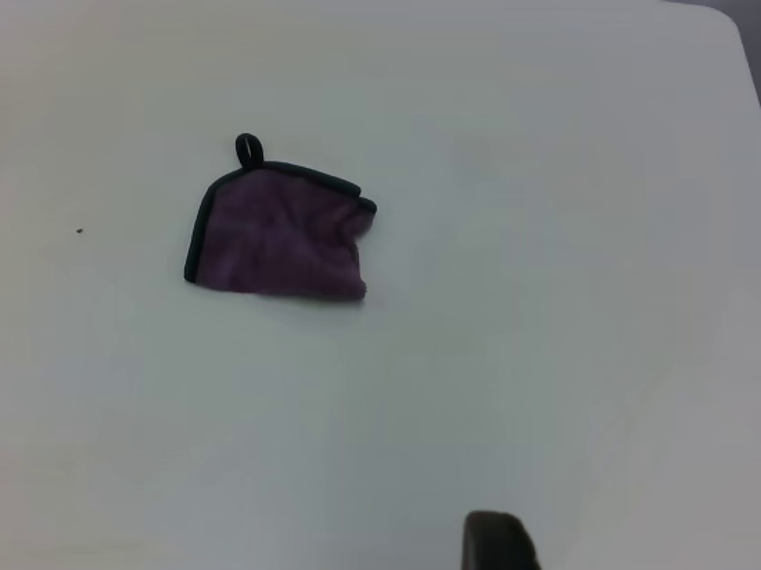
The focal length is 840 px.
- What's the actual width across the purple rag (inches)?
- Approximately 4.5 inches.
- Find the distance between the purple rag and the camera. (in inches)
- Approximately 22.7 inches.
